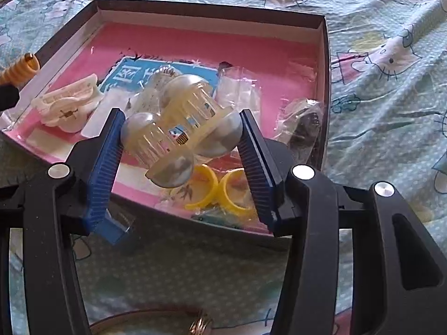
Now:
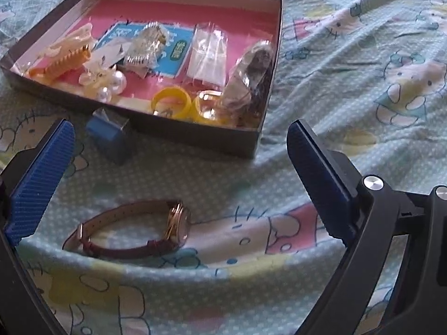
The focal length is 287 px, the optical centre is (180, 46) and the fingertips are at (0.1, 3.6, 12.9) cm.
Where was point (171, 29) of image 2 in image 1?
[189, 69]
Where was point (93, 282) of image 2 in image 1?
out of view
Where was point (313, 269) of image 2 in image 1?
out of view
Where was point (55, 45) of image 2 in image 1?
[51, 96]
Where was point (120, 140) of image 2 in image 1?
[126, 240]
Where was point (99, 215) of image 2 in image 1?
[106, 318]
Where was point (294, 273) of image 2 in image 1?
out of view
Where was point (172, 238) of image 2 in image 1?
out of view
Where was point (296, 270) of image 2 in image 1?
out of view
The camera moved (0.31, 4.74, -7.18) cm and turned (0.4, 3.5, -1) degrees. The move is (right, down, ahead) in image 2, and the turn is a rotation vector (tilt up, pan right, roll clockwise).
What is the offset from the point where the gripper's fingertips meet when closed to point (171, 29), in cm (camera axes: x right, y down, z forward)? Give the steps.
Match in image 1: (189, 69)
Lens distortion: small
Without the rotation = (189, 69) rotated by (-0.4, -3.5, 1) degrees = (171, 71)
Parallax in y = 71 - 29 = 42 px
Pixels from centre = 71 - 46 = 25 px
Depth = (focal length * move down - pixels from centre * move ahead) / parallax = (287 * 4.74 - 25 * (-7.18)) / 42 = (1360.38 - (-179.5)) / 42 = 1539.88 / 42 = 36.7 cm
Right of the camera = (x - centre x) * depth / focal length = (171 - 180) * 36.7 / 287 = -1.2 cm
Down from the camera = (y - centre y) * depth / focal length = (29 - 46) * 36.7 / 287 = -2.2 cm
From the fingertips = (right, down, depth) - fingertips = (-1.2, -2.2, 36.7) - (0.1, 3.6, 12.9) = (-1.3, -5.8, 23.8) cm
Between the fingers? no
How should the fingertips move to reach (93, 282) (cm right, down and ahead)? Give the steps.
Match in image 1: out of view, so can't triangulate
Depth ≈ 14.3 cm
Right of the camera ≈ -6.1 cm
Down from the camera ≈ 16.6 cm
From the fingertips = (right, down, depth) - fingertips = (-6.1, 16.6, 14.3) - (0.1, 3.6, 12.9) = (-6.2, 13.0, 1.4) cm
Between the fingers? no
